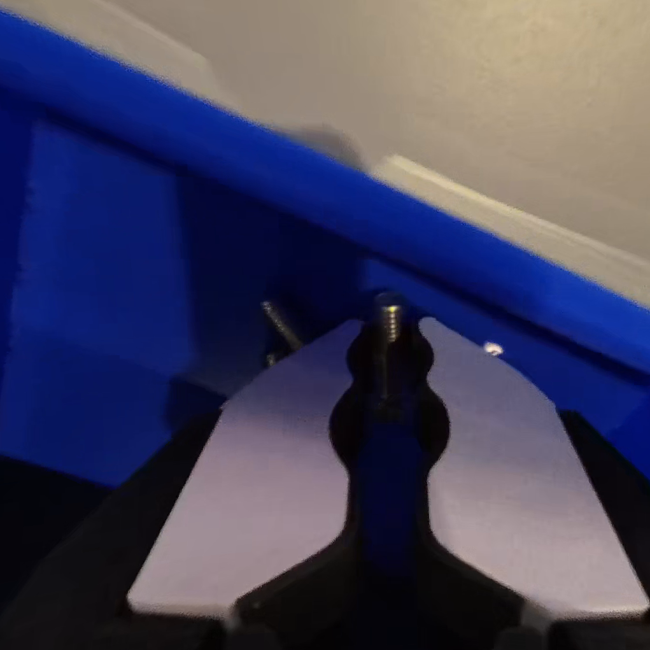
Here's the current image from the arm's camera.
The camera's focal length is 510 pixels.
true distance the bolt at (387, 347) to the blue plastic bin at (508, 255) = 8.7 cm
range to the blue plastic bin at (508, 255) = 4.8 cm
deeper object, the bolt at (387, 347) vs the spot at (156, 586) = the bolt at (387, 347)
